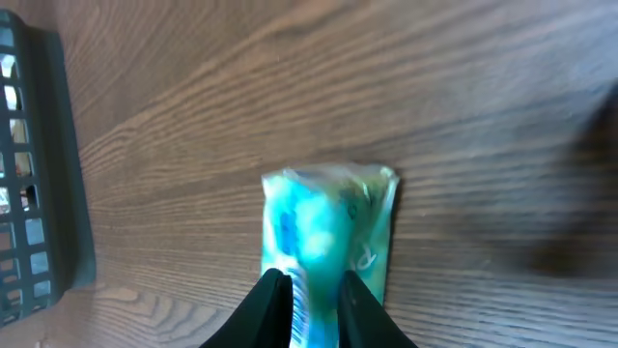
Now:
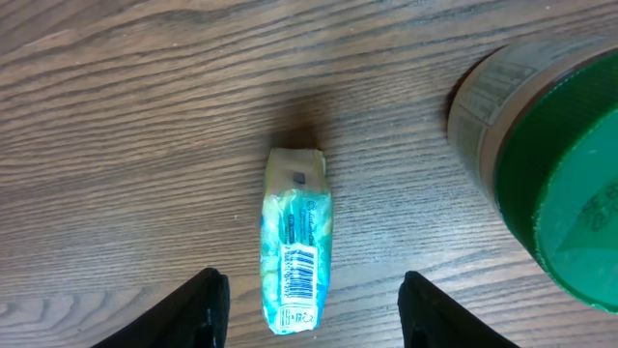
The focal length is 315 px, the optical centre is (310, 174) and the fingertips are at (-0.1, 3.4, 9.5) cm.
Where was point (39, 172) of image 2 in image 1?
[176, 176]
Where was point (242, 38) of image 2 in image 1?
[334, 45]
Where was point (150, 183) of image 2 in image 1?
[239, 194]
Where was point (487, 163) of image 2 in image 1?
out of view
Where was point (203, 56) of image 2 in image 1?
[298, 67]
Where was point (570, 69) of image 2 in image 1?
out of view
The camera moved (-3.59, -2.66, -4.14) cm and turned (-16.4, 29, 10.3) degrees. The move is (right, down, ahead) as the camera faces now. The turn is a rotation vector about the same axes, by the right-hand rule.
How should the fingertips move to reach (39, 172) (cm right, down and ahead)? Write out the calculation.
In image 1: (176, 176)
Lens distortion: small
Without the rotation = (176, 176) rotated by (16.4, -29, -10.3) degrees = (-112, 117)
Parallax in x = -112 − 39 = -151 px
Pixels from centre = -112 − 310 = -422 px
Depth = (focal length × move right − pixels from centre × move ahead) / parallax = (315 × (-3.59) − (-422) × (-4.14)) / (-151) = (-1130.85 − 1747.08) / (-151) = -2877.93 / (-151) = 19.1 cm
Right of the camera ≈ -16.7 cm
Down from the camera ≈ -0.1 cm
Offset = (right, down, depth) − fingertips = (-16.7, -0.1, 19.1) − (-0.1, 3.4, 9.5) = (-16.6, -3.5, 9.6) cm
Is that point where the fingertips would close? no
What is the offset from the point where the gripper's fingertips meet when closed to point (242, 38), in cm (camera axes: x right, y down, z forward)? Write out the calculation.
In image 1: (334, 45)
Lens distortion: small
Without the rotation = (334, 45) rotated by (16.4, -29, -10.3) degrees = (108, -93)
Parallax in x = 108 − 242 = -134 px
Pixels from centre = 108 − 310 = -202 px
Depth = (focal length × move right − pixels from centre × move ahead) / parallax = (315 × (-3.59) − (-202) × (-4.14)) / (-134) = (-1130.85 − 836.28) / (-134) = -1967.13 / (-134) = 14.7 cm
Right of the camera = (x − centre x) × depth / focal length = (242 − 310) × 14.7 / 315 = -3.2 cm
Down from the camera = (y − centre y) × depth / focal length = (38 − 174) × 14.7 / 315 = -6.3 cm
Offset = (right, down, depth) − fingertips = (-3.2, -6.3, 14.7) − (-0.1, 3.4, 9.5) = (-3.1, -9.7, 5.2) cm
Is that point where the fingertips would close? no
